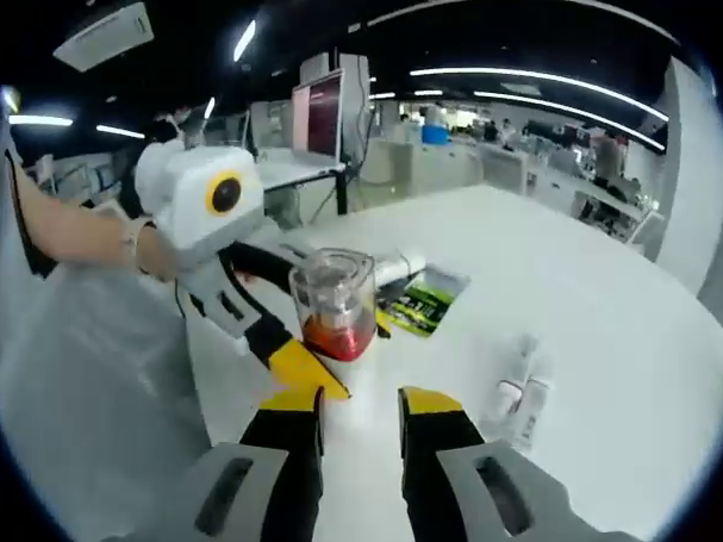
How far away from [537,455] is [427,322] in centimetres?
22.0

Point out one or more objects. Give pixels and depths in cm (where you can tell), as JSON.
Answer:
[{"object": "white tube", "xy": [391, 266], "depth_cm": 38.7}, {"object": "white table", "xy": [605, 299]}, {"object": "clear bottle", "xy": [519, 394]}, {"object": "green packet", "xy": [417, 306], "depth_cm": 34.5}]

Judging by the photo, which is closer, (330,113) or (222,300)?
(222,300)

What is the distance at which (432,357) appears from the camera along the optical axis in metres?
0.273

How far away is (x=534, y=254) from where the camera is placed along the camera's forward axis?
0.473m

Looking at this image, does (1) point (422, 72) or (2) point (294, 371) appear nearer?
(2) point (294, 371)

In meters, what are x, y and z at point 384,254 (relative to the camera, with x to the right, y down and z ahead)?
(0.043, -0.032, 0.476)

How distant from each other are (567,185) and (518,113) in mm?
2868

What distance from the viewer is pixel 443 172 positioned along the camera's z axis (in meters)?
2.436

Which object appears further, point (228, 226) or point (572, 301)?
point (572, 301)

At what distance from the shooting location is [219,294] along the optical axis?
0.471 feet

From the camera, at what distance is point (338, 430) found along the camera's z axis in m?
0.203

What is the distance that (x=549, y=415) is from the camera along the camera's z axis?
0.599ft

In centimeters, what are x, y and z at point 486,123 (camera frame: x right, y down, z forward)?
(230.7, -275.5, 369.3)

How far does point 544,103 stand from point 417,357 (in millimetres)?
4971

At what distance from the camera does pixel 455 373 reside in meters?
0.251

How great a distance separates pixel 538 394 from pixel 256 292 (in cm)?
41.2

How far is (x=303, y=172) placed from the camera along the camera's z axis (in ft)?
1.835
